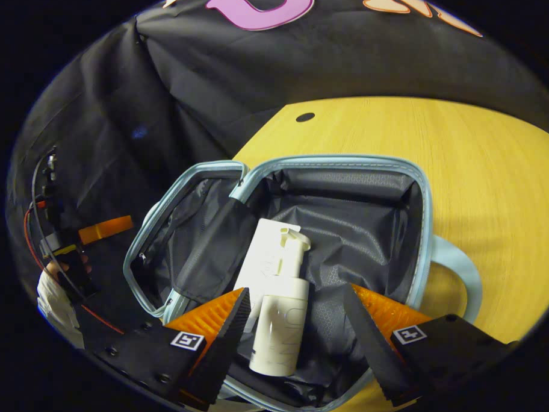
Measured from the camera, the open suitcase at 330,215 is 9.5 inches away.
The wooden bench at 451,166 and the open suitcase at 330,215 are 9.2 inches apart.
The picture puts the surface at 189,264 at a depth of 8.4 inches.
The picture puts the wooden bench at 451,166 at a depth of 8.2 inches.
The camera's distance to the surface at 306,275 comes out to 8.3 inches.
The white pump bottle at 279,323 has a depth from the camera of 5.5 inches.
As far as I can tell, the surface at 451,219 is 6.8 inches from the camera.
